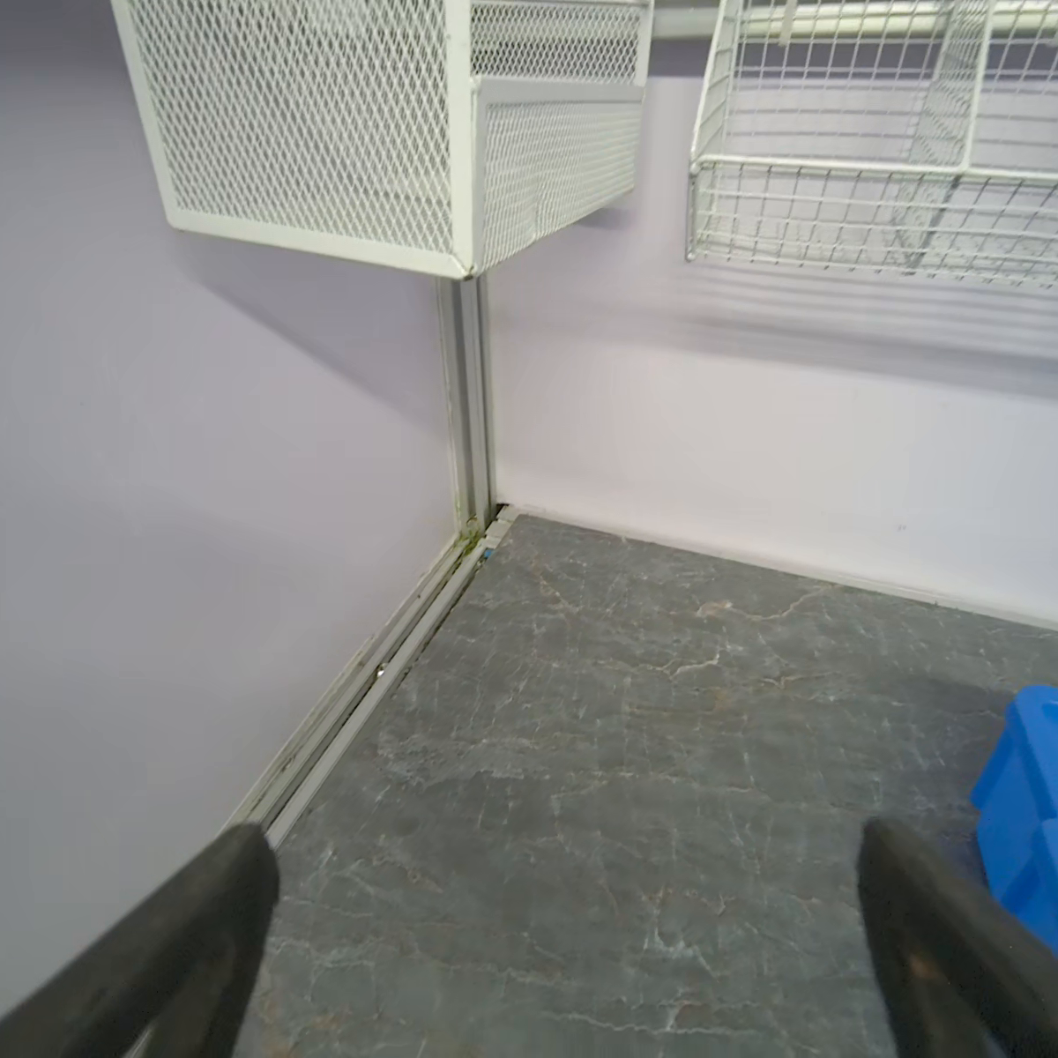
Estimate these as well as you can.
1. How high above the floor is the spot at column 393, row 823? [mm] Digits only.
0
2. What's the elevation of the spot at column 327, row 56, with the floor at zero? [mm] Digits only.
344
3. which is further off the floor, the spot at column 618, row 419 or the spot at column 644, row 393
spot at column 644, row 393
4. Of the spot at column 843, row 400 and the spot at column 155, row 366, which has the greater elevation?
spot at column 155, row 366
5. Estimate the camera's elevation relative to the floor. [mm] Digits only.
333
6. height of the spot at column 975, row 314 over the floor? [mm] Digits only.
214
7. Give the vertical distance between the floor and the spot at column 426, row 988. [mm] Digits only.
0
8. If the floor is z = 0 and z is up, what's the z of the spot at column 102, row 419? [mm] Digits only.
223
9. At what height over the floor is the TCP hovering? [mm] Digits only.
239
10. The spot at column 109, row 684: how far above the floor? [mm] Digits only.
115
